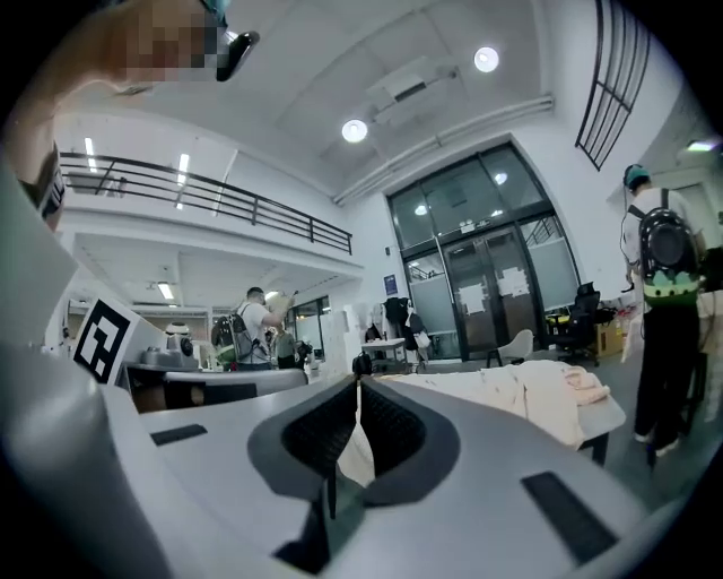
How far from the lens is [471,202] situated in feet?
10.169

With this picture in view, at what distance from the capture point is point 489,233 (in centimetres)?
286.9

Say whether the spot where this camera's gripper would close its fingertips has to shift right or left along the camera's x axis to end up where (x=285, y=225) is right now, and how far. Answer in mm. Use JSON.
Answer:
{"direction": "left", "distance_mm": 1464}

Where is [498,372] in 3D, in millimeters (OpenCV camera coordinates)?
(711, 400, 689)

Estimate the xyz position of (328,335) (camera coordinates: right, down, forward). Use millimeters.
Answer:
(-847, 1080, 4425)

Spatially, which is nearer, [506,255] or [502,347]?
[502,347]

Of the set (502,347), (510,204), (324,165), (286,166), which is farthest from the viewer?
(324,165)

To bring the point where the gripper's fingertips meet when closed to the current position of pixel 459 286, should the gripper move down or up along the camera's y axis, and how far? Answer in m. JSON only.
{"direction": "up", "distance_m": 0.218}

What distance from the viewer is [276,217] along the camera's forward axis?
2.923 metres

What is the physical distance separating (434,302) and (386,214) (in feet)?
7.960

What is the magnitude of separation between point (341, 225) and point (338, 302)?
2.167m

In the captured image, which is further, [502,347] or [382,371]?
[382,371]

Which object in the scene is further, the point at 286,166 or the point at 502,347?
the point at 286,166

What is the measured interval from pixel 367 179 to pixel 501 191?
10.251ft

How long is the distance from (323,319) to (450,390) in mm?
4137

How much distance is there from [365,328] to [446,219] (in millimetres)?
3144

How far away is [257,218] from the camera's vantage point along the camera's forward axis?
8.565 feet

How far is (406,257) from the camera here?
3.956 meters

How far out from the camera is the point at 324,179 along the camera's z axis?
4.180m

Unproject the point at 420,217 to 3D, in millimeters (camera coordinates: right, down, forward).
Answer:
(1483, -1881, 3841)

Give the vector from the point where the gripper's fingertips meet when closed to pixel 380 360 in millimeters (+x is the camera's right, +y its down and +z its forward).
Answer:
(386, 1189, 3001)

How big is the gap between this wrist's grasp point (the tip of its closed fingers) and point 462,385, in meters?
0.883

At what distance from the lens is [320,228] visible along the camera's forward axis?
140.68 inches

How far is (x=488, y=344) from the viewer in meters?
2.835

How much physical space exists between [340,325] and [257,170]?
4.022 m

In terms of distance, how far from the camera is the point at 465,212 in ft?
10.437

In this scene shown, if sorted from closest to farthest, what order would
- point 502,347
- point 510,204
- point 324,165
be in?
1. point 502,347
2. point 510,204
3. point 324,165
